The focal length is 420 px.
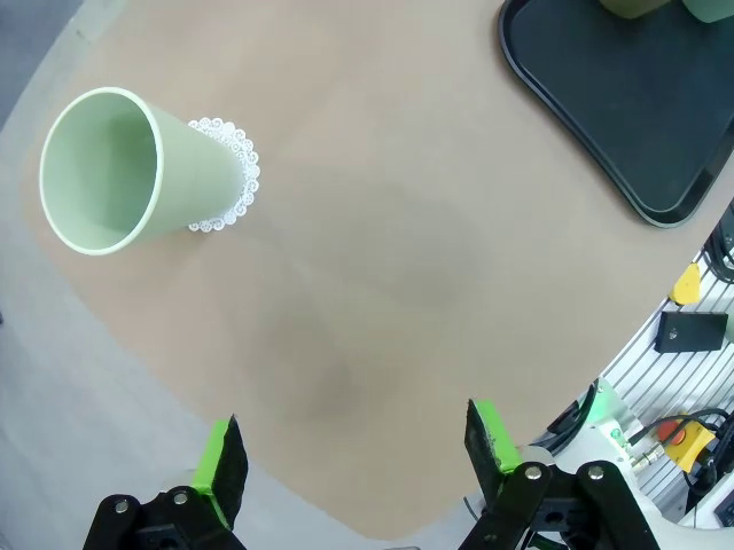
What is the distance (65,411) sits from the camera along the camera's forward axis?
1288 millimetres

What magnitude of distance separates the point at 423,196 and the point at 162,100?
24.3 cm

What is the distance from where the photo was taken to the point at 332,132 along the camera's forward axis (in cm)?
31.8

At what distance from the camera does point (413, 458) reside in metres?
0.376

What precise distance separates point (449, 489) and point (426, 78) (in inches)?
15.22

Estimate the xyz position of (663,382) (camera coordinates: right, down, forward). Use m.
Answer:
(0.468, 0.153, 0.509)

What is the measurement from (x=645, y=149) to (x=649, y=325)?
303 mm

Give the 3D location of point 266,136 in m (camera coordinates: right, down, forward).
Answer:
(-0.076, -0.119, 0.319)

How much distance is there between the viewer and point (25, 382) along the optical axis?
127.2 centimetres

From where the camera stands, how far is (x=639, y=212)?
312 millimetres

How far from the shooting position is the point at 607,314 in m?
0.343

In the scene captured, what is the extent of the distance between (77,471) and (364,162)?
181.4cm

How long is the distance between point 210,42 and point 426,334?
316 millimetres

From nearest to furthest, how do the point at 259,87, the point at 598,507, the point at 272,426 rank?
the point at 598,507, the point at 259,87, the point at 272,426

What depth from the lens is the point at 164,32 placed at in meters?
0.299

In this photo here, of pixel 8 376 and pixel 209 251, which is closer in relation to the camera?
pixel 209 251

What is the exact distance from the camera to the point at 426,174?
0.324 m

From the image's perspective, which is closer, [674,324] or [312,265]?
[312,265]

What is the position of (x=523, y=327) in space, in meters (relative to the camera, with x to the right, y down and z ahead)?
(0.144, 0.039, 0.347)

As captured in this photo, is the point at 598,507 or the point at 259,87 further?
the point at 259,87

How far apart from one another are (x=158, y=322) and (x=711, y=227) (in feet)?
1.848

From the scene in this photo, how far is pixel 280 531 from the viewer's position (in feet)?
4.382

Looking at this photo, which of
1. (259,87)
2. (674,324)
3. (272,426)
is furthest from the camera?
(674,324)
